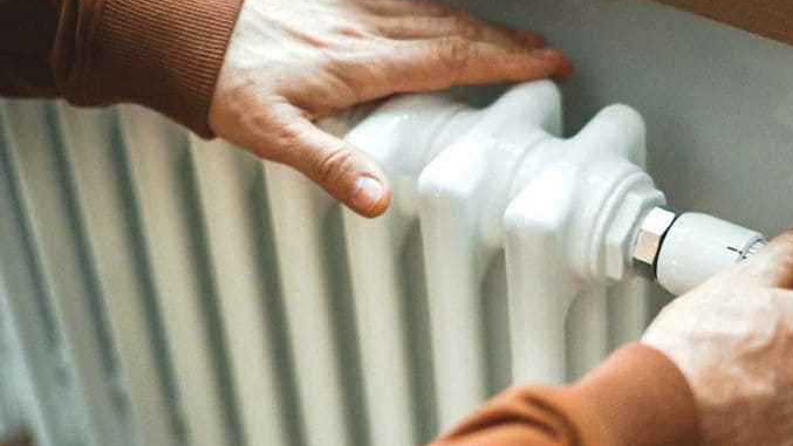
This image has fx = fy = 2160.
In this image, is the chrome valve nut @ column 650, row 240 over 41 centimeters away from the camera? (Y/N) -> Y
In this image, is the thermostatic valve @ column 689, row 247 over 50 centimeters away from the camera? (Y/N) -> Y
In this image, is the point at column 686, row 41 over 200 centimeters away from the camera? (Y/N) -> N
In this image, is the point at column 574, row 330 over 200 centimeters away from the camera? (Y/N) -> N
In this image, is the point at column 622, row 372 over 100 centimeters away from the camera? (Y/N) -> N
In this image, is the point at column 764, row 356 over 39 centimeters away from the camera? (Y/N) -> Y
